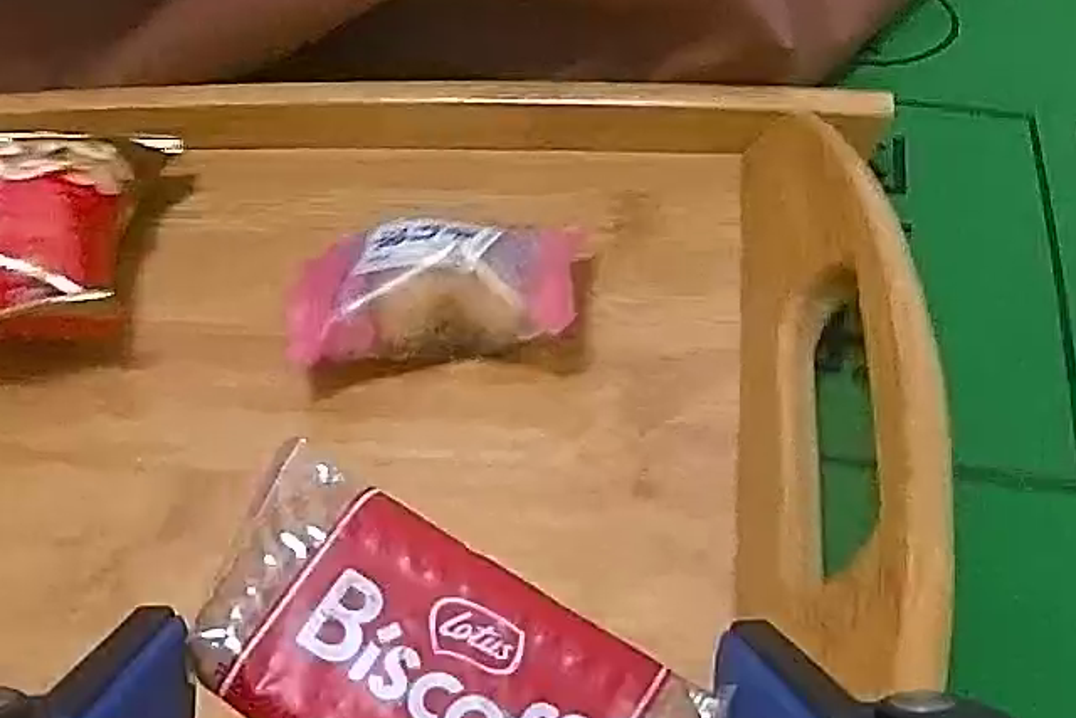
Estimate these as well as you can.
In the frame, is the pink wrapped pastry to the right or to the left of the red snack bag at pixel 19,253? Answer: Right
Ignoring left and right, is the red Biscoff biscuit packet up or down from the pink wrapped pastry in the picture? Answer: Down
Against the red Biscoff biscuit packet, is the pink wrapped pastry nearer to or farther from the camera? Reply closer or farther. Answer: Farther
To reach where the red Biscoff biscuit packet sits, must the red snack bag at pixel 19,253 move closer to the camera or farther from the camera? Answer: Closer
For the red snack bag at pixel 19,253, the stationary target, which direction must the red Biscoff biscuit packet be moved horizontally in the image? Answer: Left
